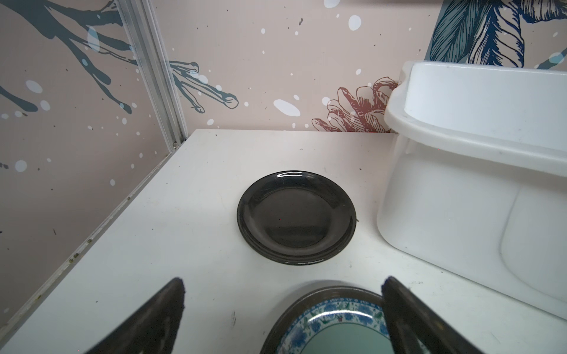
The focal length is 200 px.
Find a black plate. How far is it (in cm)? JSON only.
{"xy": [296, 214], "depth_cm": 26.5}
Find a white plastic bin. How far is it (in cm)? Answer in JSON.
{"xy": [473, 209], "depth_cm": 15.6}
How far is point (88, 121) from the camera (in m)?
0.297
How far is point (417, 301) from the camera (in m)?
0.076
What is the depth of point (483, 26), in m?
0.372
